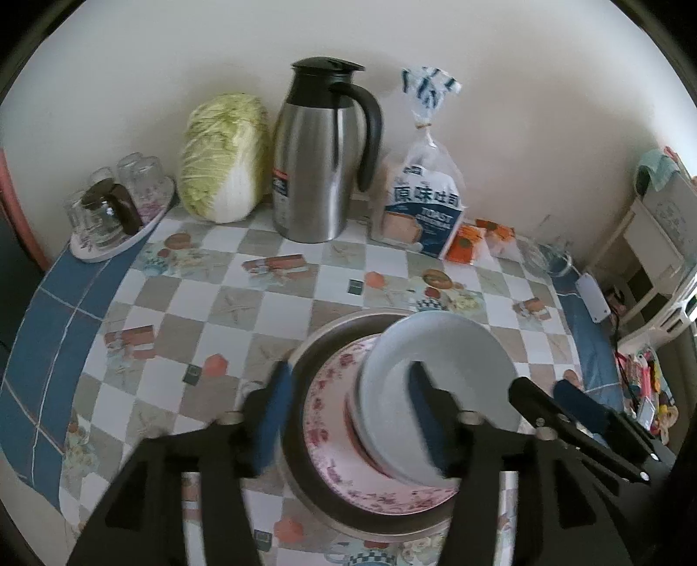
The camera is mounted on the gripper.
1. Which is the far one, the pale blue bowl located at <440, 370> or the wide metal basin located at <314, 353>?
wide metal basin
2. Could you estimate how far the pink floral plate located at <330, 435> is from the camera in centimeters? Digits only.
22.0
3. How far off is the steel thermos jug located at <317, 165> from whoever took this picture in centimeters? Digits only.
31.8
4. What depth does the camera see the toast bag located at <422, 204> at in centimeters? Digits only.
35.0
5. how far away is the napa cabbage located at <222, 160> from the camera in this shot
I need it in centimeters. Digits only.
29.4
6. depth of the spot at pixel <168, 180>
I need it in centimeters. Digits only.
44.7
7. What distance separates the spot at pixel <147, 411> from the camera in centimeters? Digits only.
22.5
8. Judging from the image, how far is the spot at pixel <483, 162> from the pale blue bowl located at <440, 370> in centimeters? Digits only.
44.5
